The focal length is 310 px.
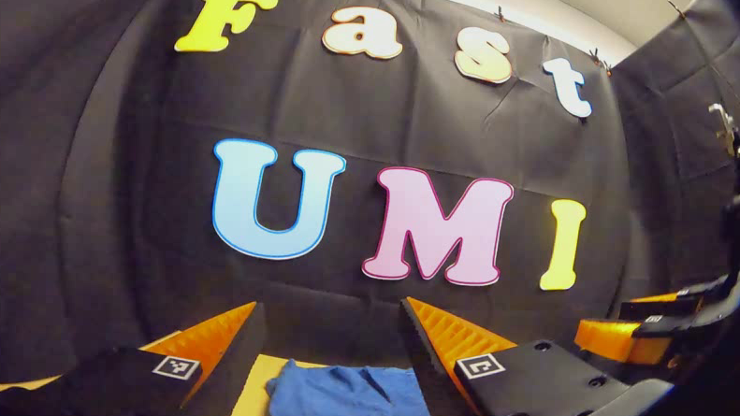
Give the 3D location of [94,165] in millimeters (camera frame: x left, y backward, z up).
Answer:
(760, -560, 108)

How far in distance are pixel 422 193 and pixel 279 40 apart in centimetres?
63.6

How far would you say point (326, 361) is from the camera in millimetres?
713

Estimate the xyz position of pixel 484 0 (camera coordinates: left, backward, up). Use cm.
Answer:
(-48.3, -82.2, 86.9)

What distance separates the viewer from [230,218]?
66.7 cm

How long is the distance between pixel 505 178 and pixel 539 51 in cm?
54.1

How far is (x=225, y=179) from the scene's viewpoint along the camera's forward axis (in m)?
0.667

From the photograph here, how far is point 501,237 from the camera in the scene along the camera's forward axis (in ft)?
2.390

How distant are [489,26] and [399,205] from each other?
754 mm

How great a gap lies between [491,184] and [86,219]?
3.625 feet

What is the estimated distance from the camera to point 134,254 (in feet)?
2.067

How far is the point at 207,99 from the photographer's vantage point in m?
0.669

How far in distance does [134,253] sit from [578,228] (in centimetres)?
127.1

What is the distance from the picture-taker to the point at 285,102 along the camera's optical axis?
698 mm

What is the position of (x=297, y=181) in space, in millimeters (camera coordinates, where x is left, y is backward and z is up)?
(172, -698, 70)

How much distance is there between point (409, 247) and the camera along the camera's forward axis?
724mm

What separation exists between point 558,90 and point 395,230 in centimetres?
72.8

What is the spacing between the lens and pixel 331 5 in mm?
733
